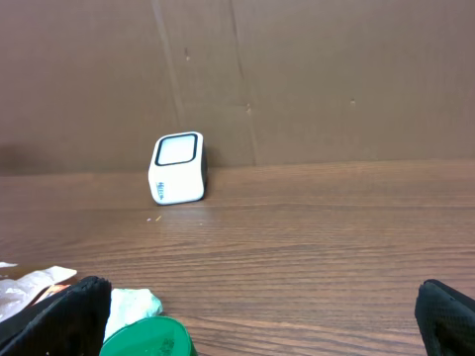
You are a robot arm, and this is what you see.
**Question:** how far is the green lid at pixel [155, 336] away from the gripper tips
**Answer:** From the end effector fingertips to the green lid at pixel [155, 336] it is 152 mm.

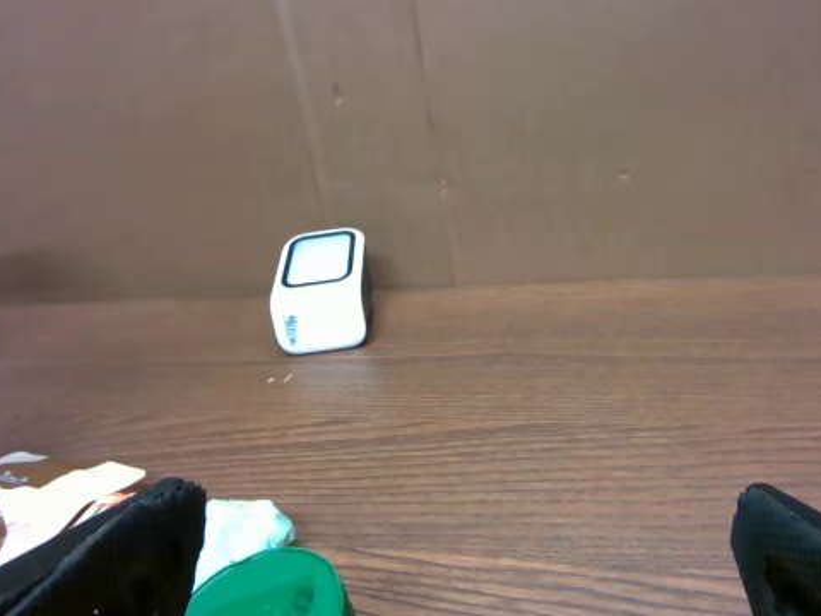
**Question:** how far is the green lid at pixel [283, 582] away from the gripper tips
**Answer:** From the end effector fingertips to the green lid at pixel [283, 582] it is 152 mm.

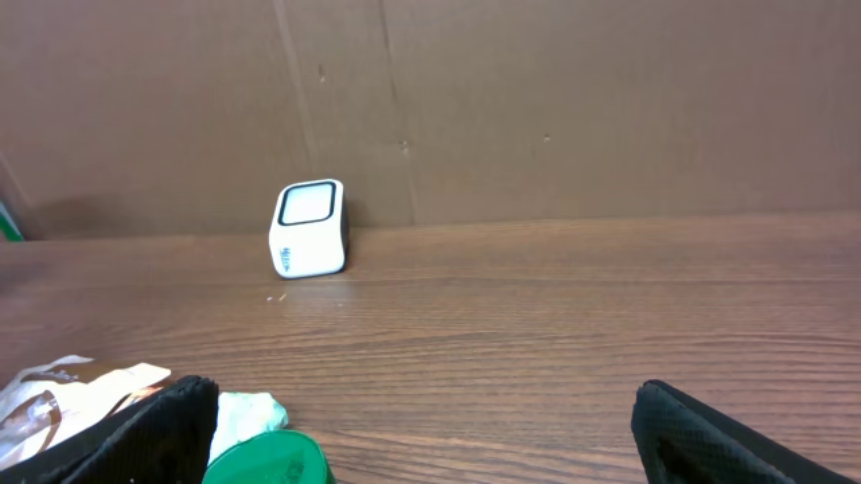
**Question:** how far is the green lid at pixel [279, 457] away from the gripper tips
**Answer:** From the end effector fingertips to the green lid at pixel [279, 457] it is 152 mm.

